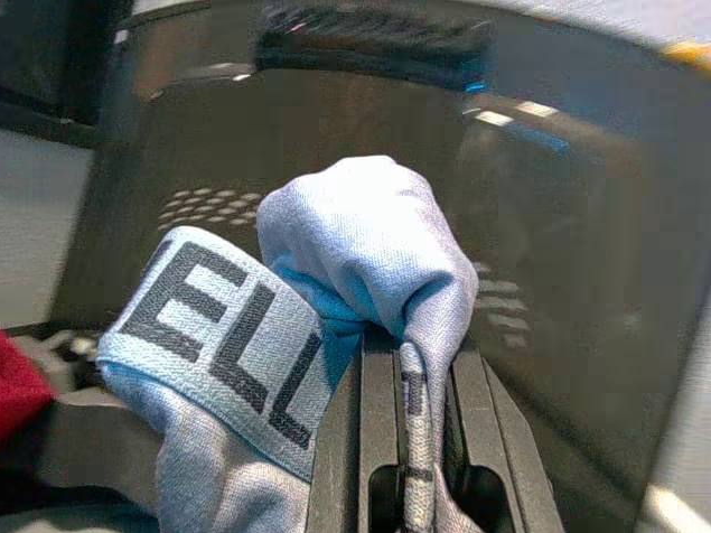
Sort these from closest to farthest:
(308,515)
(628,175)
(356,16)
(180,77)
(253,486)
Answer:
(308,515) → (253,486) → (628,175) → (356,16) → (180,77)

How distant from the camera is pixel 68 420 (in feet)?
0.984

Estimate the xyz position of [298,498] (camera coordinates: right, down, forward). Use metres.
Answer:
(-0.011, 0.047, 0.091)

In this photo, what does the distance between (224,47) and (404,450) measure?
0.336 m

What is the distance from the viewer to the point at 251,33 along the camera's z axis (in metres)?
0.319

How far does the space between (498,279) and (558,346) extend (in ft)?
0.158

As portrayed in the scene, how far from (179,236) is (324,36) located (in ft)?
0.797

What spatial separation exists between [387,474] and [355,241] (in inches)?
1.78

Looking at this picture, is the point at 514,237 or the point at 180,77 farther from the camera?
the point at 180,77

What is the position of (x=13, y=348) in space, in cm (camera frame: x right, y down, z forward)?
(-24.1, 5.8, 32.0)

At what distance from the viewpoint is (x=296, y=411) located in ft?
0.323

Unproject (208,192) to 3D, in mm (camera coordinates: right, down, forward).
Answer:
(-106, -54, 328)

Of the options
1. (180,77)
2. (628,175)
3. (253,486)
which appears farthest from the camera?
(180,77)

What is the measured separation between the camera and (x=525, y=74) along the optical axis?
0.827 feet

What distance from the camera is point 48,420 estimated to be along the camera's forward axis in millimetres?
300

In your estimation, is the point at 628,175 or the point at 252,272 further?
the point at 628,175

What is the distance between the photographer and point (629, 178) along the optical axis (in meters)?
0.234

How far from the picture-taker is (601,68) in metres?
0.240

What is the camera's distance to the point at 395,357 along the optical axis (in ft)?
0.277

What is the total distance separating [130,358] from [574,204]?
0.755 feet

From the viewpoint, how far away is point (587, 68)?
0.242m

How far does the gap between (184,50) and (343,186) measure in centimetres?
30.7
